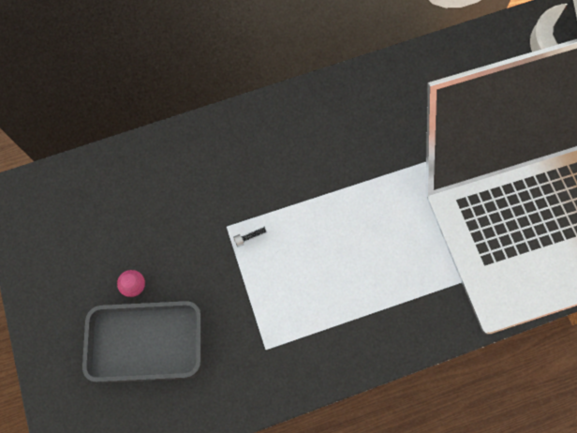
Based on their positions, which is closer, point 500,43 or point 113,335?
point 113,335

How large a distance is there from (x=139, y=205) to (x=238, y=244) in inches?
6.97

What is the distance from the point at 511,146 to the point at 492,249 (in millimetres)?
158

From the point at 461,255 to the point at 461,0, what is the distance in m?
0.363

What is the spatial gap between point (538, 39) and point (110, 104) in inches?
32.78

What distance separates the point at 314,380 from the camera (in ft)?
2.901

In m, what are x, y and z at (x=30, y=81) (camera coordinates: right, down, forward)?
(-0.476, -0.250, 1.139)

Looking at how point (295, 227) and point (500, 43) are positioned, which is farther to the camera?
point (500, 43)

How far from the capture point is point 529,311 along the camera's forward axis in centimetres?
89.5

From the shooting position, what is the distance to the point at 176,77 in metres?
1.284

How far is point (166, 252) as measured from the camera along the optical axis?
0.954 m

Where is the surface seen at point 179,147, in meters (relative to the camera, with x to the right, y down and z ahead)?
(-0.179, -0.113, 1.013)

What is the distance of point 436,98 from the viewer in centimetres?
82.6

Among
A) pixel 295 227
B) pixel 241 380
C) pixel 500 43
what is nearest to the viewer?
pixel 241 380

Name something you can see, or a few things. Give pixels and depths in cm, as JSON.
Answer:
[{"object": "tray", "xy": [143, 342], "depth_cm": 90.6}, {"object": "laptop", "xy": [515, 182], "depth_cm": 96.1}, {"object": "ball", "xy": [130, 283], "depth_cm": 90.0}, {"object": "bolt", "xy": [248, 236], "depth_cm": 94.5}]

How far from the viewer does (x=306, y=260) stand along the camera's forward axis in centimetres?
94.3

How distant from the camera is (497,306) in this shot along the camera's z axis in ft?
2.951

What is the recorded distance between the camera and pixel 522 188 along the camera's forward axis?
0.957m
